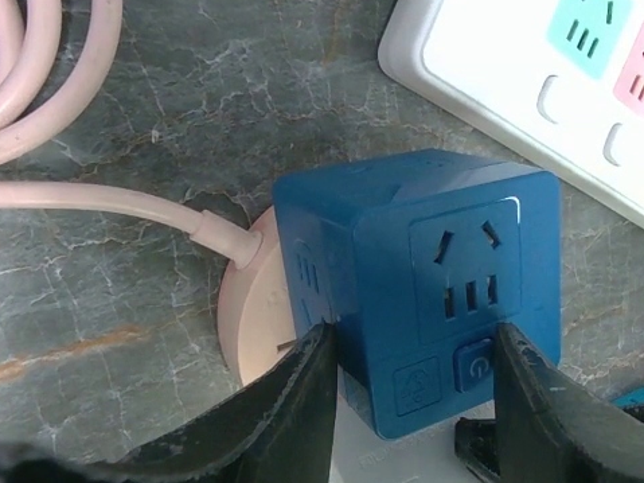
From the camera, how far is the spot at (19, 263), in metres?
~0.184 metres

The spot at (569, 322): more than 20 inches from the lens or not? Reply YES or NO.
NO

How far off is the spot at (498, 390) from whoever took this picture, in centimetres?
~13.2 centimetres

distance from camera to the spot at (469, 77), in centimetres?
~18.8 centimetres

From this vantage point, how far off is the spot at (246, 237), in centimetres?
~19.0 centimetres

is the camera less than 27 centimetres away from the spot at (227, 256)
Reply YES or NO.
YES

